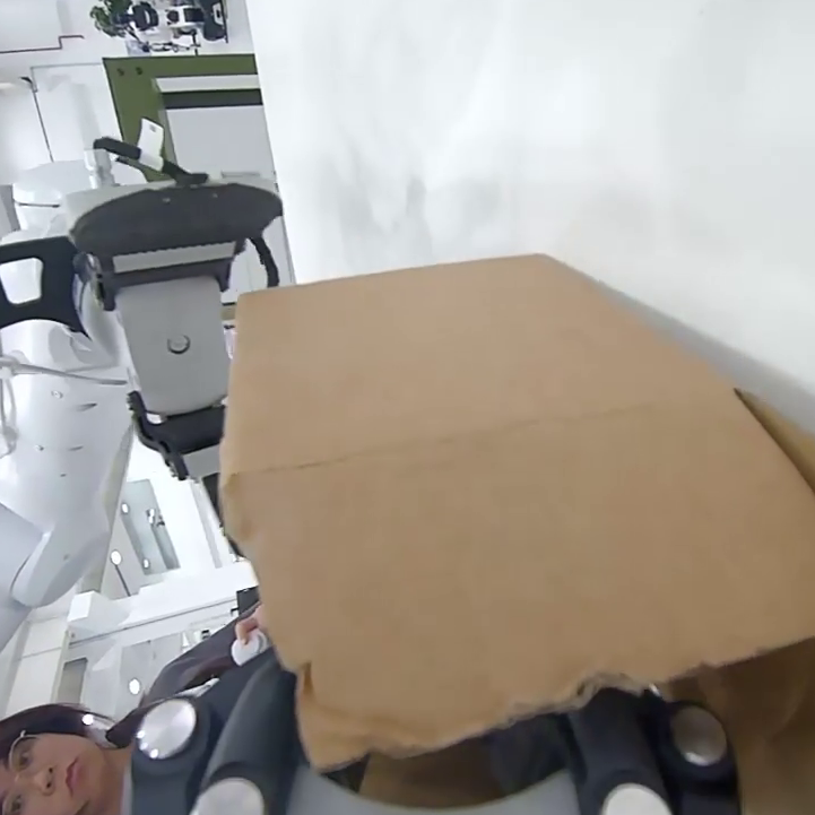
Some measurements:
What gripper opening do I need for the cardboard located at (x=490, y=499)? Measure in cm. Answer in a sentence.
I'd estimate 7.3 cm.
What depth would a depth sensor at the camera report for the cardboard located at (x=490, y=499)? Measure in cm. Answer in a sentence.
That's 6.9 cm.
